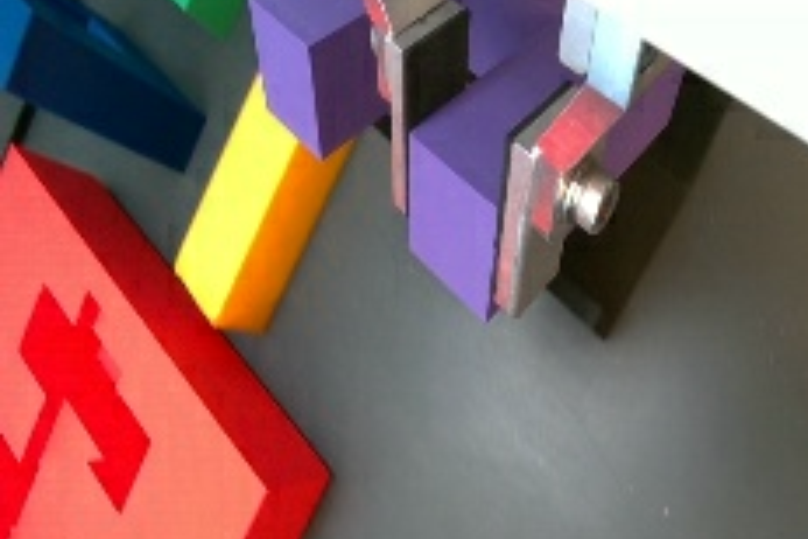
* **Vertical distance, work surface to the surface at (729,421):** 0 millimetres
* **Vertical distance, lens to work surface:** 245 millimetres
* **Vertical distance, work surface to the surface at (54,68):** 85 millimetres
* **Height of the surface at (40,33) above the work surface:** 95 millimetres
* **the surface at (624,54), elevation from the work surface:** 140 millimetres
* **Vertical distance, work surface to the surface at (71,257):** 55 millimetres
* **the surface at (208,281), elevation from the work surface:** 37 millimetres
